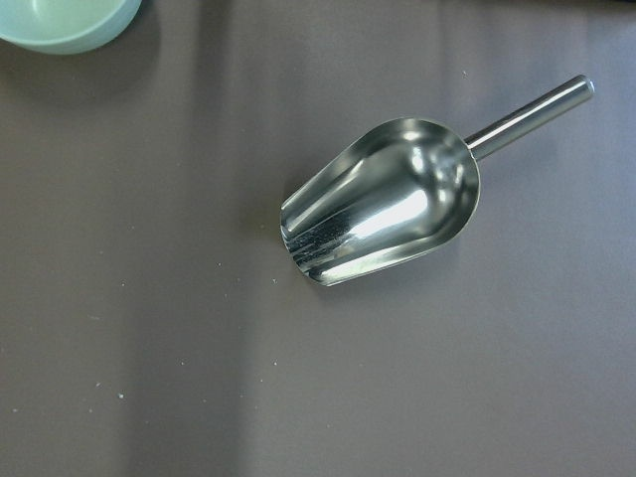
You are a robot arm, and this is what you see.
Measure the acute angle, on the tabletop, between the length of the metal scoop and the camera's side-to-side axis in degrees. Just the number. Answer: 34
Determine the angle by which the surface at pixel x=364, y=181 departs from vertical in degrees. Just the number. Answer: 78
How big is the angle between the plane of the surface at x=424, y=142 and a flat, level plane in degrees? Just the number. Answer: 37
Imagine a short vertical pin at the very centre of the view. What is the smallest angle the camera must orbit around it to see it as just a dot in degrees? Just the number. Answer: 4
